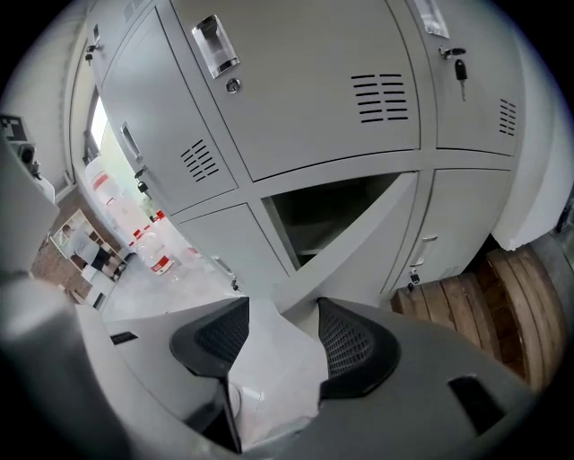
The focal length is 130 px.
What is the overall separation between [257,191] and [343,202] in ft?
1.307

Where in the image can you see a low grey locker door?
(360, 234)

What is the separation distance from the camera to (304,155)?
0.171m

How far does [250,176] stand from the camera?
0.206 metres

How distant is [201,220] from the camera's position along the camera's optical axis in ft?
0.994

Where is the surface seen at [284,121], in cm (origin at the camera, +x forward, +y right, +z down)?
(14.5, -0.1, -13.9)

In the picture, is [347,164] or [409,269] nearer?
[347,164]

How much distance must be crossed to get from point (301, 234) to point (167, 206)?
40.5cm

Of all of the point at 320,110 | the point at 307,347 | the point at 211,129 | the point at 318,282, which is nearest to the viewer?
the point at 318,282

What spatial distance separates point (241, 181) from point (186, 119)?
0.142 meters

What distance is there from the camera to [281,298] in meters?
0.087

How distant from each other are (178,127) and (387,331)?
1.078ft

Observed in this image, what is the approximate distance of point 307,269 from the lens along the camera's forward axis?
3.88 inches

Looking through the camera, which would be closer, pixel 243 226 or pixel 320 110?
pixel 320 110

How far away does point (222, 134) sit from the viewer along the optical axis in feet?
0.541

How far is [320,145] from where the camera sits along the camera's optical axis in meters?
0.158

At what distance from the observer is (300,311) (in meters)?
0.087

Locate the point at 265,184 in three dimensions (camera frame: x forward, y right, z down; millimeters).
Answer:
(212, -33, -75)
